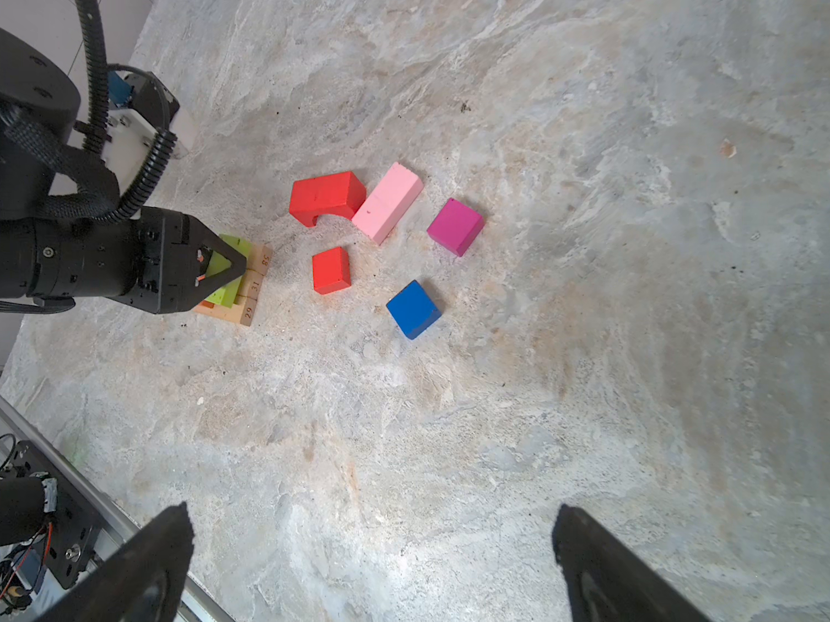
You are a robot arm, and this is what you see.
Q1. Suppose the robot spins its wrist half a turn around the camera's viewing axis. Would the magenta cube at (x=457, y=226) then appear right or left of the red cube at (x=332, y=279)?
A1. left

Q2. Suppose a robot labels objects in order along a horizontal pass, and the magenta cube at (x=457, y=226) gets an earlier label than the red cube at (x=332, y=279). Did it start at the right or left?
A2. right

